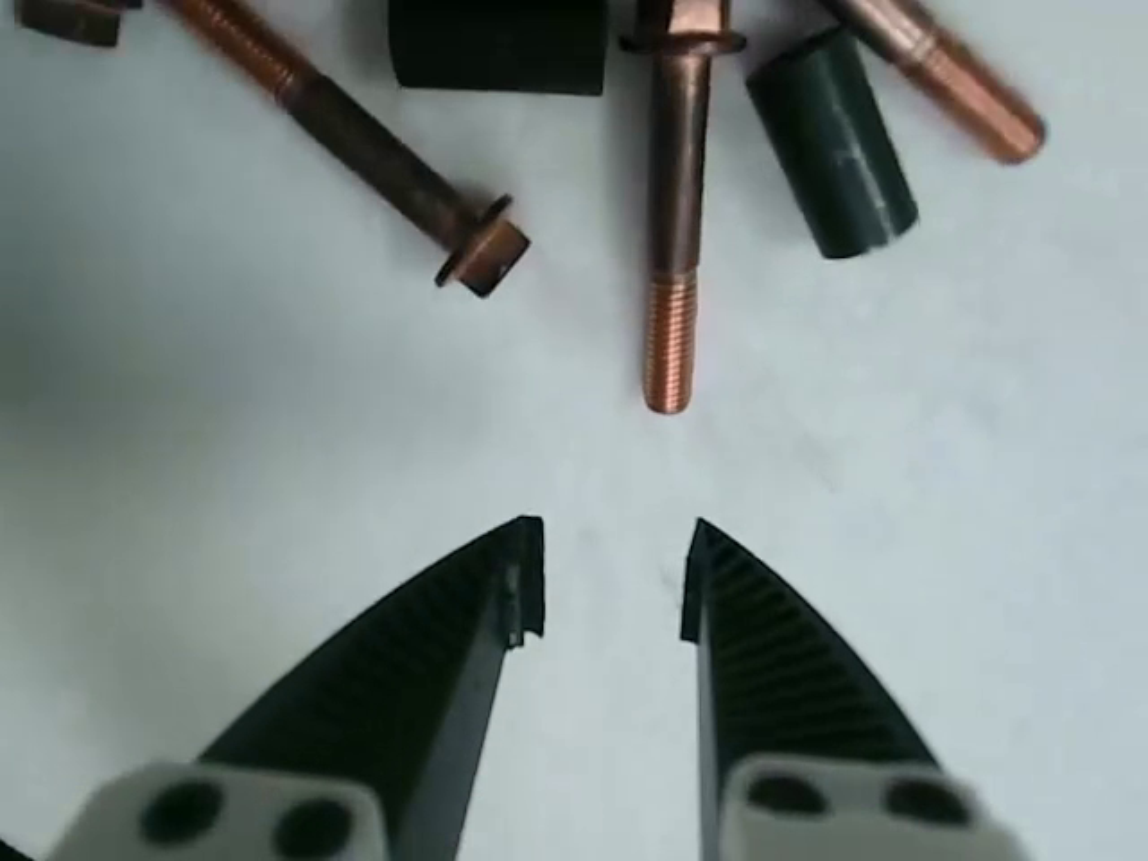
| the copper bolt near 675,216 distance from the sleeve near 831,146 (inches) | 1.1 |
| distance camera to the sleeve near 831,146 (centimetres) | 13.6 |
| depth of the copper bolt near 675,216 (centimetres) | 14.2 |
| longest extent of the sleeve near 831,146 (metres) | 0.036 |
